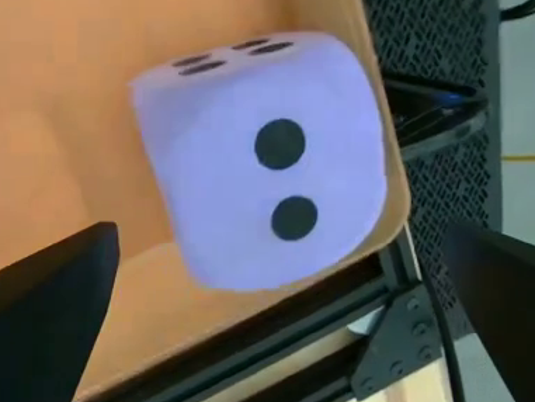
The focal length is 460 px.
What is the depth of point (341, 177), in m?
0.150
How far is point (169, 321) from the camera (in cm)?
23.3
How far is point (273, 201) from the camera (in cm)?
14.6
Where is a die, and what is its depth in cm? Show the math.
Position in the image: (257, 111)
Edges: (163, 195), (381, 122)
Apparent size = sqrt((381 - 163)^2 + (195 - 122)^2) = 230 px
Physical size: about 7.4 cm
Distance = focal length * physical size / apparent size = 460 * 7.4 / 230 = 14.8 cm
